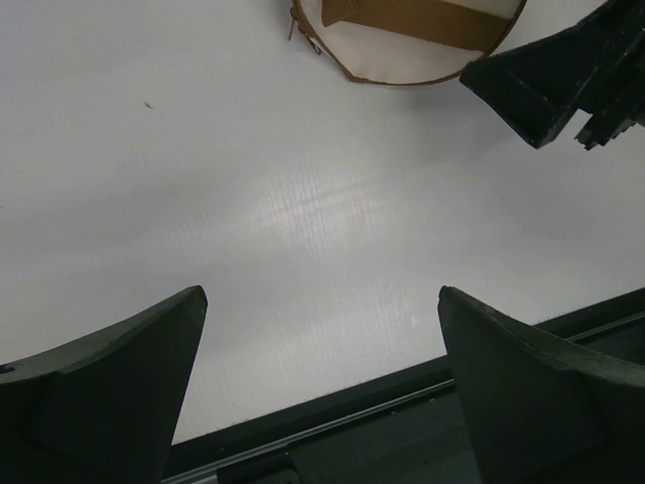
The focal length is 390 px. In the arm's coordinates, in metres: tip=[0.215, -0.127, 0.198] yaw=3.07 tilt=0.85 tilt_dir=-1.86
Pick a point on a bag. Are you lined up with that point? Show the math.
Bag: pixel (395, 42)
Where the gripper would land if lowered straight down: (264, 266)
Error right in the image ≈ 0.115 m
Error up in the image ≈ 0.196 m
Image right, in the arm's axes = (cos(yaw), sin(yaw)) = (cos(3.07), sin(3.07)) = (-0.997, 0.072)
Image up, in the arm's axes = (-sin(yaw), cos(yaw)) = (-0.072, -0.997)
Move = error right × image right + error up × image up = 0.115 × (-0.997, 0.072) + 0.196 × (-0.072, -0.997) = (-0.129, -0.187) m
Target = tip + move = (0.215, -0.127) + (-0.129, -0.187) = (0.086, -0.314) m
Length of the move = √((-0.129)² + (-0.187)²) = 0.227 m
Lined up (within 0.02 m)? 0.227 ≥ 0.02, so no
